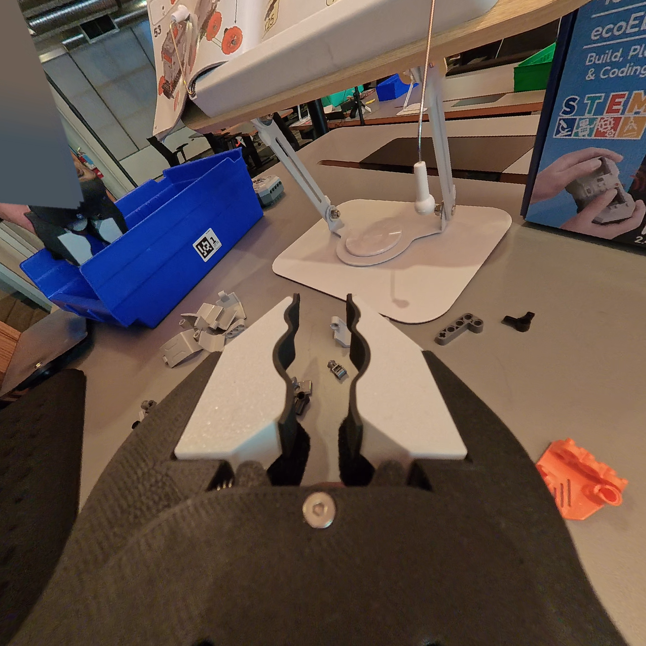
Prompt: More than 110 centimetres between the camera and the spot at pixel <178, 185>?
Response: No.

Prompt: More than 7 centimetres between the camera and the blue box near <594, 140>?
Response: Yes.

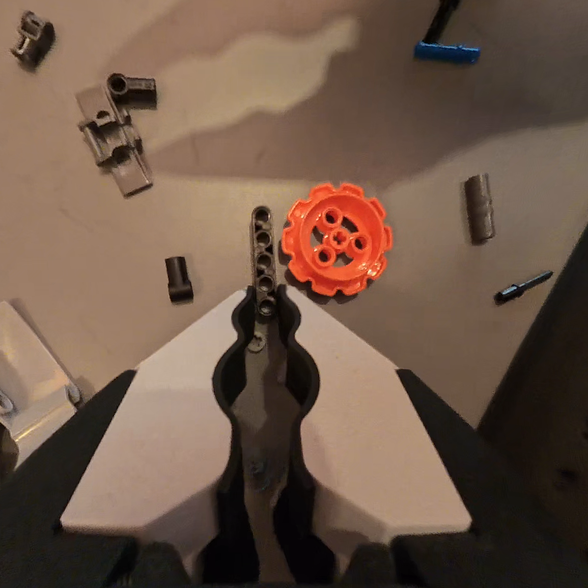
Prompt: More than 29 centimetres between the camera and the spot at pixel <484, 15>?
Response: No.

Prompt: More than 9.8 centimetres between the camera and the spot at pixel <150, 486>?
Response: No.

